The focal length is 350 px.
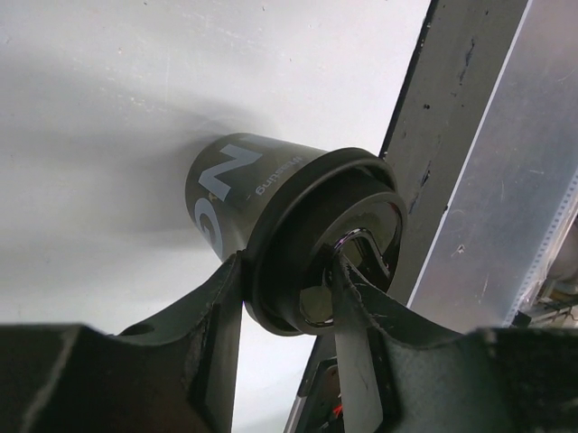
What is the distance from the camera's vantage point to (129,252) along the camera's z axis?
8.07 inches

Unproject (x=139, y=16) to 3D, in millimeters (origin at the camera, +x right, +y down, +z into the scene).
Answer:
(-73, -97, 166)

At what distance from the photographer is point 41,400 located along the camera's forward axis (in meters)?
0.032

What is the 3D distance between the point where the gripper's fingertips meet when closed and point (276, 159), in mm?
44

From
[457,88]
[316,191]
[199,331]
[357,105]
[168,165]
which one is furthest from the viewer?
[457,88]

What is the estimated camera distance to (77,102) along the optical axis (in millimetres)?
165

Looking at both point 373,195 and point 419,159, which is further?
point 419,159

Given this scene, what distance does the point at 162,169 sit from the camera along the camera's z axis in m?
0.199

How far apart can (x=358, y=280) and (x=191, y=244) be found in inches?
5.66

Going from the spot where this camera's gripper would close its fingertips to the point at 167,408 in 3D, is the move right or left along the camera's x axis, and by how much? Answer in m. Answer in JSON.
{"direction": "left", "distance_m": 0.020}

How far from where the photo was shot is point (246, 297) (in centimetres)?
13.6

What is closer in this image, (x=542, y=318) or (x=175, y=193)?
(x=175, y=193)

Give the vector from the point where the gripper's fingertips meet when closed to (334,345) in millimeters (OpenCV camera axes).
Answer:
(45, 110, 207)

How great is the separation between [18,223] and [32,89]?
64 millimetres

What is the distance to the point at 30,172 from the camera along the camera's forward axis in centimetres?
16.5

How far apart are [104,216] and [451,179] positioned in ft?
1.035

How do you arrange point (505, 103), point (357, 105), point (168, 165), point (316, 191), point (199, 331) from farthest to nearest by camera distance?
point (505, 103)
point (357, 105)
point (168, 165)
point (316, 191)
point (199, 331)

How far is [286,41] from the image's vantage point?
0.695ft

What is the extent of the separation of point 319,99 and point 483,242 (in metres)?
0.335

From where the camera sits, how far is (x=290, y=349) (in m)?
0.321

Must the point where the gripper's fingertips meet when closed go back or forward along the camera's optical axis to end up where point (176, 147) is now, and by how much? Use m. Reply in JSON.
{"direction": "forward", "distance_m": 0.049}

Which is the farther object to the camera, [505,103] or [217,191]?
[505,103]

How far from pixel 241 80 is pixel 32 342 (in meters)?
0.195

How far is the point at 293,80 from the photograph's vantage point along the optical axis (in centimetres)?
22.4

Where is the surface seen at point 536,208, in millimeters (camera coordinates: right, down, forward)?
(362, -16, 517)

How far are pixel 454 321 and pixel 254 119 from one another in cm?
43.3

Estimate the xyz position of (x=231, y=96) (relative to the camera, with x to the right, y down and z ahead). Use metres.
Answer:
(-0.035, -0.072, 0.206)
